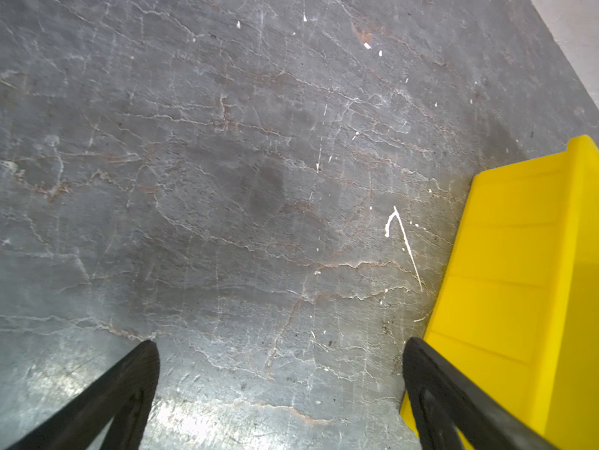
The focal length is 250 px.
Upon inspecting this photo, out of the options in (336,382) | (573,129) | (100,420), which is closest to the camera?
(100,420)

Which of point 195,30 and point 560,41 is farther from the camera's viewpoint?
point 560,41

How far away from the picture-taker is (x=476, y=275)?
20.5cm

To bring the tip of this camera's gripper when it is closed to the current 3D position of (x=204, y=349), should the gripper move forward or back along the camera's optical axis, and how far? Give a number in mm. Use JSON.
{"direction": "forward", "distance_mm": 43}

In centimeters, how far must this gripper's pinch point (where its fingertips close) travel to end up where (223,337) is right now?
6.1

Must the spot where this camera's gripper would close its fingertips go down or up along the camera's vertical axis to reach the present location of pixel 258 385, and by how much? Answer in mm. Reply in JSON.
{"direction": "down", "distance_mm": 40}

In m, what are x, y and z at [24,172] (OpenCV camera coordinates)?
(-0.128, -0.023, 0.107)

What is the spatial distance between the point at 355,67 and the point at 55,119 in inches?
7.89

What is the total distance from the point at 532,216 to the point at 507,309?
0.221 ft

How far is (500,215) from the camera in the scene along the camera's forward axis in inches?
8.42

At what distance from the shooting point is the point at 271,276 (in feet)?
0.52

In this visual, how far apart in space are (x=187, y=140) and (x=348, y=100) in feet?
0.41

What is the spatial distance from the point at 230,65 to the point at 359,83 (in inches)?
4.12

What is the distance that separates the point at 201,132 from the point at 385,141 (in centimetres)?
14.6

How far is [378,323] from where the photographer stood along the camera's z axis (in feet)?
0.64

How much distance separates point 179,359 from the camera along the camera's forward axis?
0.432 ft

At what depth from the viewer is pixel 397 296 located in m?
0.20

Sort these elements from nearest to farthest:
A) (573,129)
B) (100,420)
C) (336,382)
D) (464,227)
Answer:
(100,420) → (336,382) → (464,227) → (573,129)

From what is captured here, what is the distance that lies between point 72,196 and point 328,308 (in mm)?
158

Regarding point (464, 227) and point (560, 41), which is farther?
point (560, 41)

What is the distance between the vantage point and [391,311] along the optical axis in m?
0.20

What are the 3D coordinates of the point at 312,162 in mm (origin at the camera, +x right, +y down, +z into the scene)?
(8, -42, 179)

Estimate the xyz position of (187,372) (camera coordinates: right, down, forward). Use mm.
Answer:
(-61, 74, 133)

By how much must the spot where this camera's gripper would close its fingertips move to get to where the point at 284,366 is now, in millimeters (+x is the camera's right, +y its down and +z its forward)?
(-2, 34, 63)

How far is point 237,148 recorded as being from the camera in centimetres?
15.5

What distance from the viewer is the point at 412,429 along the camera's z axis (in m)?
0.19

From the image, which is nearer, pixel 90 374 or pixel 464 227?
pixel 90 374
